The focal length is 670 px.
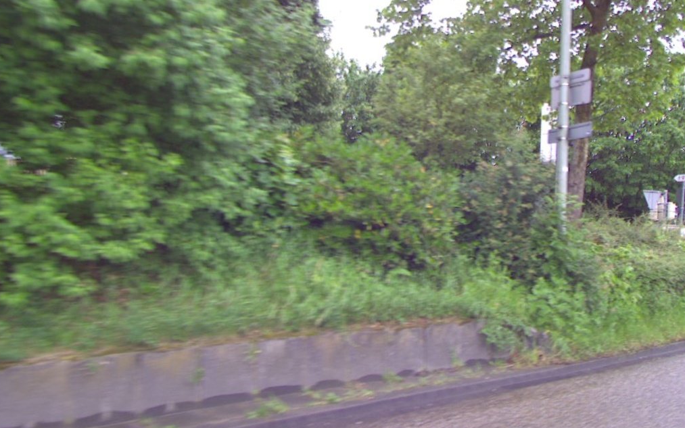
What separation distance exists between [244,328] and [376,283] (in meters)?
1.74

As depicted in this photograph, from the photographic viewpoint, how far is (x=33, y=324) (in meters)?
5.06

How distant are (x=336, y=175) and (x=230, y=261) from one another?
6.85 ft

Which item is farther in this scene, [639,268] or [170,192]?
[639,268]

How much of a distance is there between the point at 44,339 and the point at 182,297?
124 cm

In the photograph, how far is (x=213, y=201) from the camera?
6206 millimetres

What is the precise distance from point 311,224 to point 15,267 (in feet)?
11.2

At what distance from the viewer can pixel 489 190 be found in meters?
9.30

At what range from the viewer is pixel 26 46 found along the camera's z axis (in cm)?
480

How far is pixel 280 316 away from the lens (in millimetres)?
6058

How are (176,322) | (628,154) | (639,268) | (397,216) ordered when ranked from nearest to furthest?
1. (176,322)
2. (397,216)
3. (639,268)
4. (628,154)

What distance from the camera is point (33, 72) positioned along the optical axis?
4.88 m

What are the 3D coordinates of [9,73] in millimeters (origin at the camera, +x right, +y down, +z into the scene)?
(-2268, -921, 4767)

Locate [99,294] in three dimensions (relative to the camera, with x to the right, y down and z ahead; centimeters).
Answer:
(-206, 66, 583)

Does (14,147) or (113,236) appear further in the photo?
(113,236)

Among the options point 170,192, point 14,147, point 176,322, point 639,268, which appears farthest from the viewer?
point 639,268

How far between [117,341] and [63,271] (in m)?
0.65

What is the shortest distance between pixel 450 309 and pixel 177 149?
331 cm

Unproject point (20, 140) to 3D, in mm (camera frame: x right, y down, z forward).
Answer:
(-2326, -509, 5030)

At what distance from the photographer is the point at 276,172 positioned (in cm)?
768

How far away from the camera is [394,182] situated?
27.2ft

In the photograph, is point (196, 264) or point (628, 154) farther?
point (628, 154)

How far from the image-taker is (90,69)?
5.23 m
